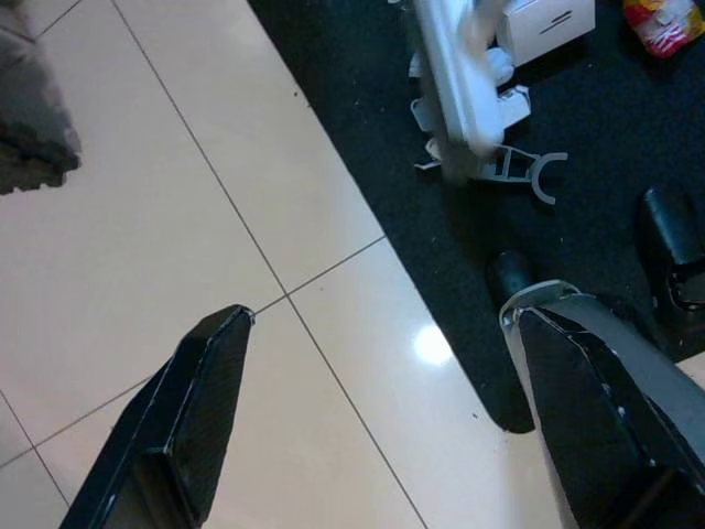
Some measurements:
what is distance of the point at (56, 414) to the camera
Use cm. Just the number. 79.4
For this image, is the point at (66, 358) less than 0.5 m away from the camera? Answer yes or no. No
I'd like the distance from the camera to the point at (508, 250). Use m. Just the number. 0.628
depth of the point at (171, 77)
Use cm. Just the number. 69.8
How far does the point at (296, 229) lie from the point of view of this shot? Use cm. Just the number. 68.0
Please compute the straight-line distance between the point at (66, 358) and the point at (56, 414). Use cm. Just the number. 10.6
